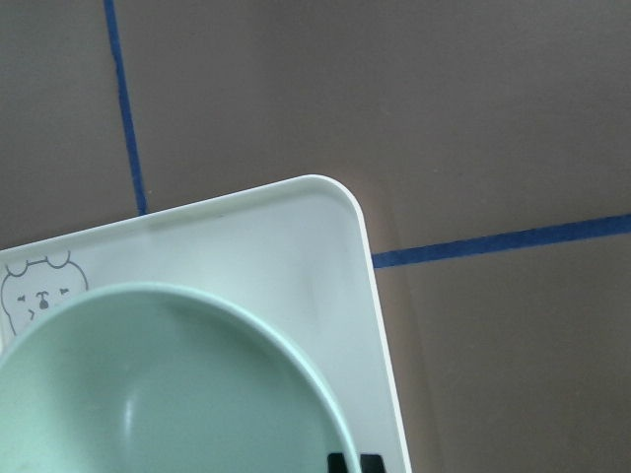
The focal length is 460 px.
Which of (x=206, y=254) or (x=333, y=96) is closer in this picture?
(x=333, y=96)

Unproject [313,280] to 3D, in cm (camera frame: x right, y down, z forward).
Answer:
(-0.2, 3.0, 30.3)

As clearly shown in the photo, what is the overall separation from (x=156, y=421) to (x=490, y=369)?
184mm

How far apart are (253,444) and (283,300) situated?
0.423 feet

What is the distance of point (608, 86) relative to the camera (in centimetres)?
23.9

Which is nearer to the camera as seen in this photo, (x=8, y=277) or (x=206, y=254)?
(x=206, y=254)

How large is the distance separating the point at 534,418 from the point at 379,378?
0.090 meters

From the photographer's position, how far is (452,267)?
10.69 inches

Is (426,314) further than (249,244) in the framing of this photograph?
No

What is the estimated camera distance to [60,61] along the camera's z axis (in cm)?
38.8

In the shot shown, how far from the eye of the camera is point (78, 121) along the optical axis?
381mm

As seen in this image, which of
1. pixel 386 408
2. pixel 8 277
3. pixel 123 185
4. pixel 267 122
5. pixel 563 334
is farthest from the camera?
pixel 8 277

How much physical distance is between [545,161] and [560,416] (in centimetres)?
14.2

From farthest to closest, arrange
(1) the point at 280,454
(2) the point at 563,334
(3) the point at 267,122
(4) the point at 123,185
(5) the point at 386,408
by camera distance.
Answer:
1. (4) the point at 123,185
2. (3) the point at 267,122
3. (5) the point at 386,408
4. (2) the point at 563,334
5. (1) the point at 280,454

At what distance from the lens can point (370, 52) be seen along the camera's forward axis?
0.940ft

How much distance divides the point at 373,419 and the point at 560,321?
12.6cm

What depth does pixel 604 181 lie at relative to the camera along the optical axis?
9.49 inches

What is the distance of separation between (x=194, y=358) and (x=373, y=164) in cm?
16.0

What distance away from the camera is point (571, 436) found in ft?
0.822

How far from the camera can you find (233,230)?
0.325 metres

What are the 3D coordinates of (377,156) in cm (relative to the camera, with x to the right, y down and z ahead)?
(3.8, -5.0, 28.7)

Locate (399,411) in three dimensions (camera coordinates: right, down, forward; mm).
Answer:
(52, 110, 284)

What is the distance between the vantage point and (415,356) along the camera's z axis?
281mm
